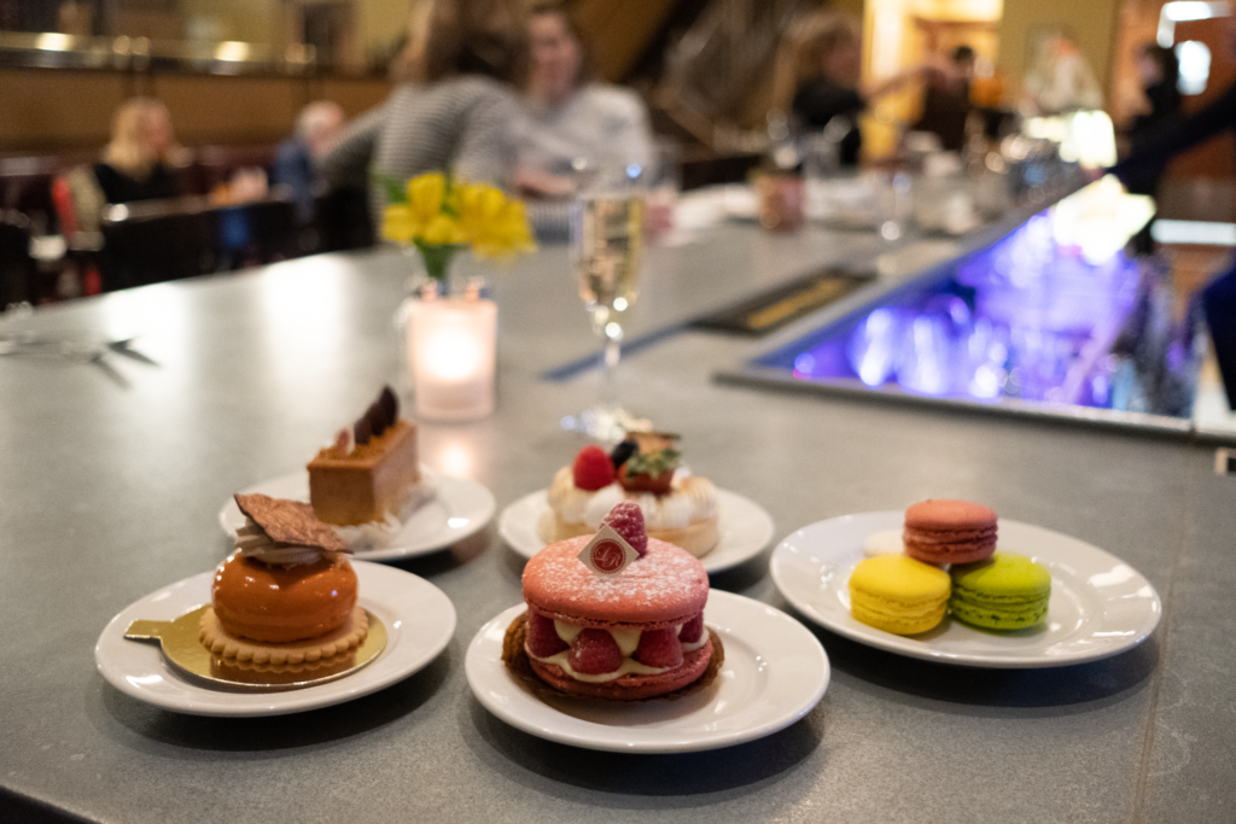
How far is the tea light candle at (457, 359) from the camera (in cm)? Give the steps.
Opposite edges: (452, 297), (452, 421)
True size: about 15.5 cm
Size in the image = 421 - 297 = 124 px
Focal length: about 1080 px
Depth = focal length * true size / size in the image = 1080 * 15.5 / 124 = 135.0 cm
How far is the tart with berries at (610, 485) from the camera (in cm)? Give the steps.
Opposite edges: (542, 515), (718, 514)
True size: about 14.5 cm
Size in the image = sqrt((718 - 542)^2 + (515 - 514)^2) = 176 px
Depth = focal length * true size / size in the image = 1080 * 14.5 / 176 = 89.0 cm
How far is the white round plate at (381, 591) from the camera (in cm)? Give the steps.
Opposite edges: (93, 651), (456, 624)
True size: about 23.9 cm
Size in the image = sqrt((456 - 93)^2 + (651 - 624)^2) = 364 px
Depth = focal length * true size / size in the image = 1080 * 23.9 / 364 = 70.9 cm
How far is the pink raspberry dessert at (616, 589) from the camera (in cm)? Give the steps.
Opposite edges: (516, 647), (717, 648)
True size: about 12.4 cm
Size in the image = sqrt((717 - 516)^2 + (648 - 647)^2) = 201 px
Depth = focal length * true size / size in the image = 1080 * 12.4 / 201 = 66.6 cm
